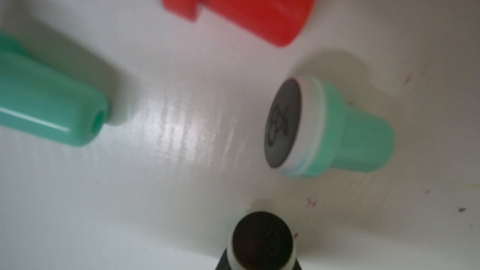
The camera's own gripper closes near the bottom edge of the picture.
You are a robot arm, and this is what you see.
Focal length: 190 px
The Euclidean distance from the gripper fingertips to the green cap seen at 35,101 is 3.8in.
